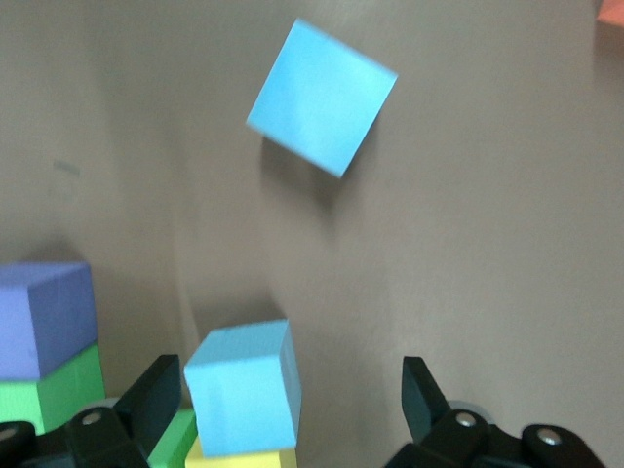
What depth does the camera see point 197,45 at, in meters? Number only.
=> 0.253
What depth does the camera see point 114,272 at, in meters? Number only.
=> 0.279
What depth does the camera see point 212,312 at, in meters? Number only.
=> 0.281
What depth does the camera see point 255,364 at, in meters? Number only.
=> 0.206
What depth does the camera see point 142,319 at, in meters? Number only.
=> 0.284
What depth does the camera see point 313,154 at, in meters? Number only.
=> 0.204
